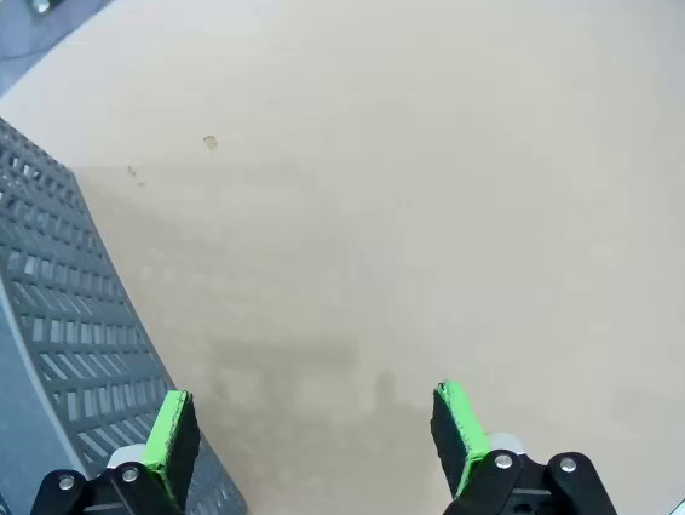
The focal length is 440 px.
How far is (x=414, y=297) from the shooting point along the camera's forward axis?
0.821 feet

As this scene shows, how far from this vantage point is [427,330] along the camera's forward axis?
24.7cm

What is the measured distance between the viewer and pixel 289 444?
24.0cm

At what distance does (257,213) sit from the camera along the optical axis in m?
0.26

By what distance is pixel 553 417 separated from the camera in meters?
0.24

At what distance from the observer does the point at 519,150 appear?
0.26m

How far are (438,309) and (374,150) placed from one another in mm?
103

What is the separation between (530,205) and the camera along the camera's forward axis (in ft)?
0.84

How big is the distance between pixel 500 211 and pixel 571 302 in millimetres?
72

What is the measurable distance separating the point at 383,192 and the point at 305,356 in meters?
0.11

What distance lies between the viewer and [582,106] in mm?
265

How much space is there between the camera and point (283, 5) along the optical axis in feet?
0.94

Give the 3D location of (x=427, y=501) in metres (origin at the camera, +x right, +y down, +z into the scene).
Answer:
(0.052, 0.144, 0.231)

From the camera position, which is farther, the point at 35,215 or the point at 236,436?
the point at 236,436

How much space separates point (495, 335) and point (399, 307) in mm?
60

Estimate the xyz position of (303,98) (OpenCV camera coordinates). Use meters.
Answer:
(-0.025, -0.103, 0.273)

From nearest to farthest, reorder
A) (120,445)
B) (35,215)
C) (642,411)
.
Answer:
1. (120,445)
2. (35,215)
3. (642,411)

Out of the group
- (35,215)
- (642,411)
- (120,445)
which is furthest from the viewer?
(642,411)

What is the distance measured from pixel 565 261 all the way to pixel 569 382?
7.5 centimetres

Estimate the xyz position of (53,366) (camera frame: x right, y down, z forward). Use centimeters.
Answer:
(-11.3, 4.2, 14.2)

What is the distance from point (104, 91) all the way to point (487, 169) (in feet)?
0.92

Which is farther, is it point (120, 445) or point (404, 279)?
point (404, 279)

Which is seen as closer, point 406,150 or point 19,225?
point 19,225
